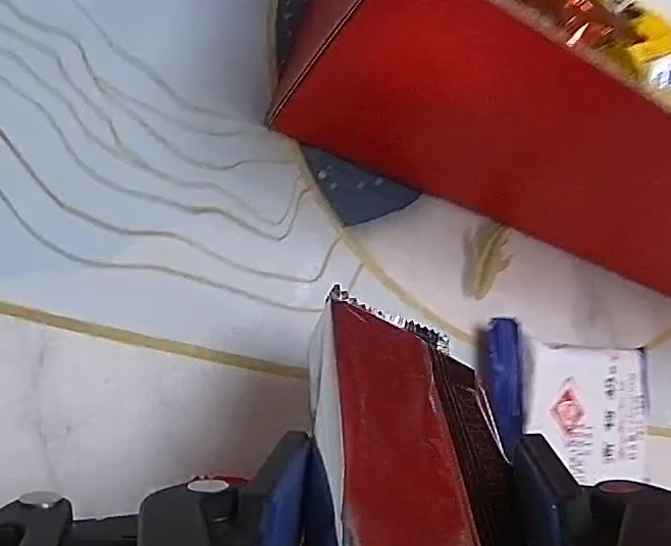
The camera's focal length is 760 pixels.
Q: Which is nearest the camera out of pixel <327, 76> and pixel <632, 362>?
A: pixel <327, 76>
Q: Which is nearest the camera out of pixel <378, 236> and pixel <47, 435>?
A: pixel <47, 435>
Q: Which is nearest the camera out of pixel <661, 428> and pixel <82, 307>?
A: pixel <82, 307>
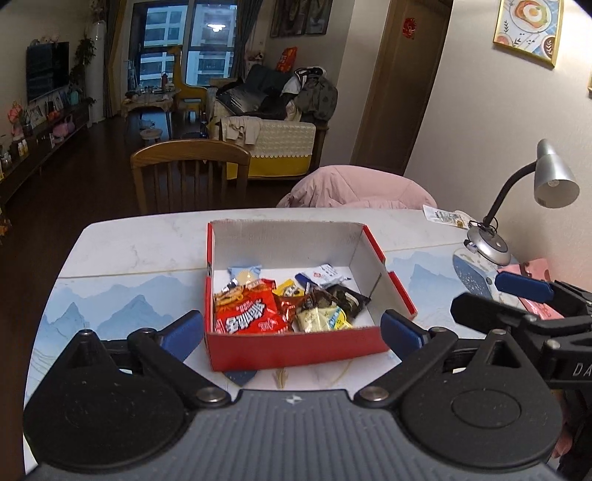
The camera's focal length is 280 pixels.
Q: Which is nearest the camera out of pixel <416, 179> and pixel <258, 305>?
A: pixel <258, 305>
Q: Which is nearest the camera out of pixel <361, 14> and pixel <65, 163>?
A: pixel <361, 14>
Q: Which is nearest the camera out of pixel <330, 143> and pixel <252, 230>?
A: pixel <252, 230>
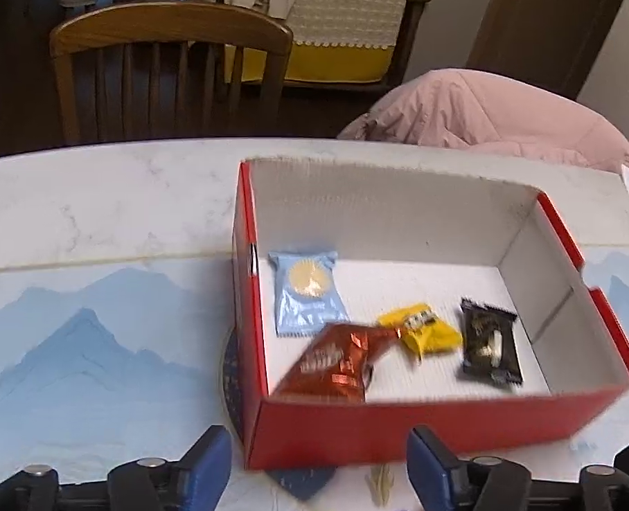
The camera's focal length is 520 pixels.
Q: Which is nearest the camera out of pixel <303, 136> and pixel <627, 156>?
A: pixel <627, 156>
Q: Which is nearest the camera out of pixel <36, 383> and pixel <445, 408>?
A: pixel <445, 408>
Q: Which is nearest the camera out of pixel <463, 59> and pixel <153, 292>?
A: pixel <153, 292>
